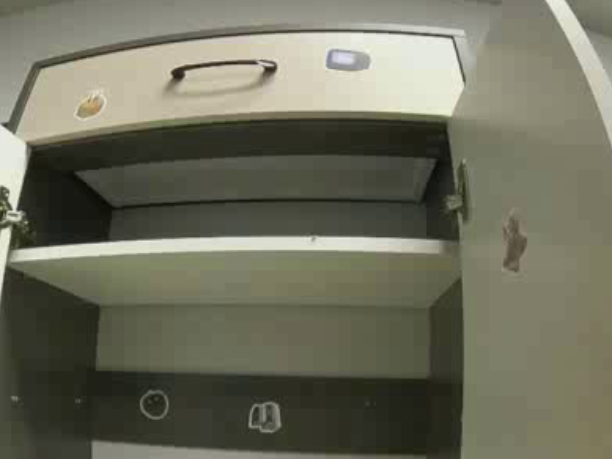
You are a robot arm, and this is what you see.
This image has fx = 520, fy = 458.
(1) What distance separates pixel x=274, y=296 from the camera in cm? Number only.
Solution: 65.8
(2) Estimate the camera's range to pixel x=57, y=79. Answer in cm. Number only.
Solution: 58.6
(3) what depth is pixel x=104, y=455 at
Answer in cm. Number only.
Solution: 63.4
